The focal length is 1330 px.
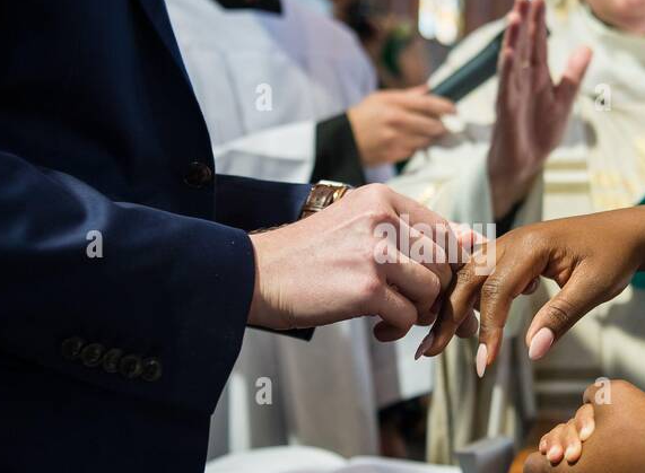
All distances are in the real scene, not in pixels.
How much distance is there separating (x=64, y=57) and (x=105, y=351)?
0.93 ft

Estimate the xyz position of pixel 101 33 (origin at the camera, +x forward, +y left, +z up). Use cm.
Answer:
(131, 21, 19)

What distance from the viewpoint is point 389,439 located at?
12.3 feet

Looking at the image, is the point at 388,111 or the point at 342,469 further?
the point at 388,111

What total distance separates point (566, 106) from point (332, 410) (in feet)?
3.81

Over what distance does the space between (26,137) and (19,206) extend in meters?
0.13

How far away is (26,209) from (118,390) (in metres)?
0.19

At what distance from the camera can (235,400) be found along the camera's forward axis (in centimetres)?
354

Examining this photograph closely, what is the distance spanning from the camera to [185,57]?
4.08m

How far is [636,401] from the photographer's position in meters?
1.16

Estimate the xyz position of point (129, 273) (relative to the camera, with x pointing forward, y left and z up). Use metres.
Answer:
(1.22, 0.17, -0.03)

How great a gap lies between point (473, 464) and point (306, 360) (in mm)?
1395

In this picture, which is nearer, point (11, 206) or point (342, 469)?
point (11, 206)

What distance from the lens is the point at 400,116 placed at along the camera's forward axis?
313 centimetres

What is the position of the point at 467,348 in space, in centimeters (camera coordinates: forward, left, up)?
(304, -33, -26)

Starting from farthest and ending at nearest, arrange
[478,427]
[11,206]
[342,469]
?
[478,427], [342,469], [11,206]

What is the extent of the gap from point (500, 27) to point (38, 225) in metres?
2.26

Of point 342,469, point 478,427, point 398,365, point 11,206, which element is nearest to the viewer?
point 11,206

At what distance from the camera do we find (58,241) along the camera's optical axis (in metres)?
1.19

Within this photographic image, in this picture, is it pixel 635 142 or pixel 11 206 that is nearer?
pixel 11 206

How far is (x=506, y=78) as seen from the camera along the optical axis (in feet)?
9.06

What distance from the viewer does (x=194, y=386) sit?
4.19 feet

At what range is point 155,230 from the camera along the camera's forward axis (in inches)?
48.5
